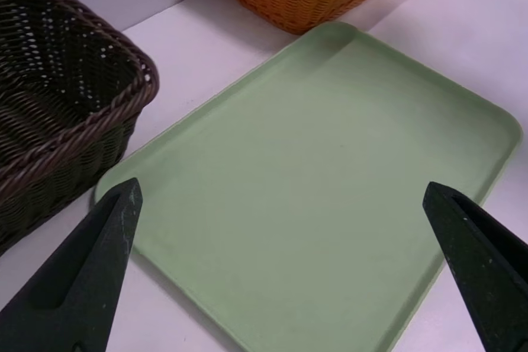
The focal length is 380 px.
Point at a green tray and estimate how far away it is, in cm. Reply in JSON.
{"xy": [286, 232], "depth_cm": 33.3}
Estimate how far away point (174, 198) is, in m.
0.343
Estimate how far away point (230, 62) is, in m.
0.453
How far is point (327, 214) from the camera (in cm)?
34.5
